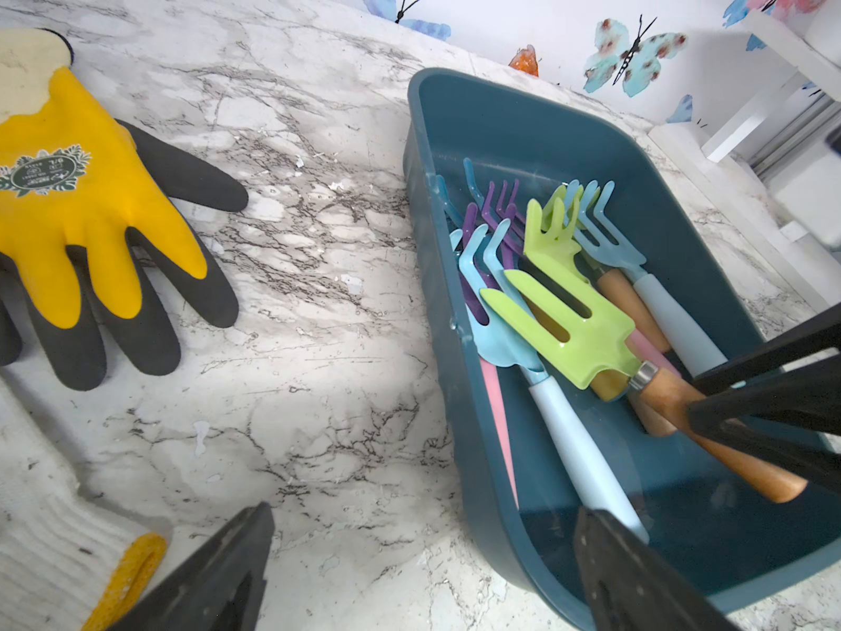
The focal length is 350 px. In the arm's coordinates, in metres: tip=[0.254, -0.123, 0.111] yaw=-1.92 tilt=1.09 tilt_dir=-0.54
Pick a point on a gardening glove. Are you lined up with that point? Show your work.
Gardening glove: at (47, 185)
Where the gripper would land if lowered vertically: (354, 544)
Error right in the image: about -0.181 m
Error up in the image: about 0.146 m
Image right, in the arm's axes = (cos(yaw), sin(yaw)) = (cos(-1.92), sin(-1.92)) = (-0.342, -0.940)
Image up, in the arm's axes = (-sin(yaw), cos(yaw)) = (0.940, -0.342)
Move = error right * image right + error up * image up = -0.181 * (-0.342, -0.940) + 0.146 * (0.940, -0.342) = (0.199, 0.120) m
Target = tip + move = (0.254, -0.123) + (0.199, 0.120) = (0.453, -0.003) m
Length of the move = sqrt(0.199^2 + 0.120^2) = 0.232 m
Lined up (within 0.02 m)? 0.232 >= 0.02, so no
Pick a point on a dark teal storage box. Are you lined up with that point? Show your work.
Dark teal storage box: at (745, 546)
Where the gripper would land if lowered vertically: (354, 544)
Error right in the image: about 0.211 m
Error up in the image: about 0.000 m
Image right, in the arm's axes = (cos(yaw), sin(yaw)) = (cos(-1.92), sin(-1.92)) = (-0.342, -0.940)
Image up, in the arm's axes = (-sin(yaw), cos(yaw)) = (0.940, -0.342)
Move = error right * image right + error up * image up = 0.211 * (-0.342, -0.940) + 0.000 * (0.940, -0.342) = (-0.072, -0.198) m
Target = tip + move = (0.254, -0.123) + (-0.072, -0.198) = (0.182, -0.321) m
Length of the move = sqrt((-0.072)^2 + (-0.198)^2) = 0.211 m
Lined up (within 0.02 m)? 0.211 >= 0.02, so no
